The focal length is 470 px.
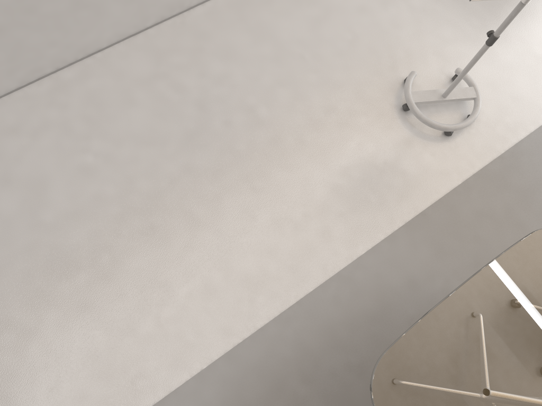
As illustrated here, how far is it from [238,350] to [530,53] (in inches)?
120

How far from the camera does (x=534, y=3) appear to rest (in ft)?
12.2

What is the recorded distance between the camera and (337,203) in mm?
2978

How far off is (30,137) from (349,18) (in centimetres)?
235

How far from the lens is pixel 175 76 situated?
3148mm

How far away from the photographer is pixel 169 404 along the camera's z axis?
2.49m

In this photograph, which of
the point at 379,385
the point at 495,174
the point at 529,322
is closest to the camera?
the point at 379,385

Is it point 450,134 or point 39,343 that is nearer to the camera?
point 39,343

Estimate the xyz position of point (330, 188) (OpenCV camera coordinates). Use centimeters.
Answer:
(38, -9, 301)

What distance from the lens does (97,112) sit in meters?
3.00

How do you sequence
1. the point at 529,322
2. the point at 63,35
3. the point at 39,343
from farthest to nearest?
the point at 63,35, the point at 39,343, the point at 529,322

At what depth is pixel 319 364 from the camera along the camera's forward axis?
264cm

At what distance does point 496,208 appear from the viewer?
309cm

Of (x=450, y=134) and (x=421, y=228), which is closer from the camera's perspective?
(x=421, y=228)

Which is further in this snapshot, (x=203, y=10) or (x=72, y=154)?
(x=203, y=10)

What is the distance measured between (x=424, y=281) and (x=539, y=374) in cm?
90

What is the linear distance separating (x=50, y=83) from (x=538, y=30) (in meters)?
3.60

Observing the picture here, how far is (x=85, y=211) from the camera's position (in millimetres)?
2782

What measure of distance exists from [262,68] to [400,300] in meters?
1.78

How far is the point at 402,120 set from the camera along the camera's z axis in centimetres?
324

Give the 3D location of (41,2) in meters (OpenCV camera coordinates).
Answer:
(-1.26, -1.10, 2.57)

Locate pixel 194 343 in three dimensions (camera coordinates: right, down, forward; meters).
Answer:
(-0.42, 0.78, 2.61)

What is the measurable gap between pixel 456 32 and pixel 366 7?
0.71 metres
